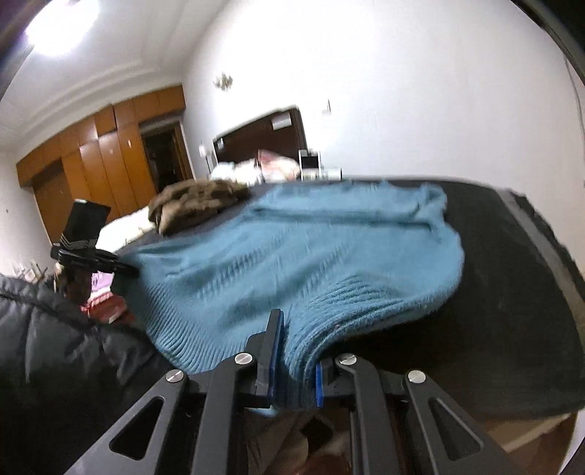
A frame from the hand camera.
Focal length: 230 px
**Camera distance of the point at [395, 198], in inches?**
17.0 in

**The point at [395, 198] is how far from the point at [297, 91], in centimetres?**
140.6 cm

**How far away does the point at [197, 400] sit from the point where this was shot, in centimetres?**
6.3 cm

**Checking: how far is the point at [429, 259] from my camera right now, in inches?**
9.4 in

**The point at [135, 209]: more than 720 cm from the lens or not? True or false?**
False

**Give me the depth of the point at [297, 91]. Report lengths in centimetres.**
131.1 cm

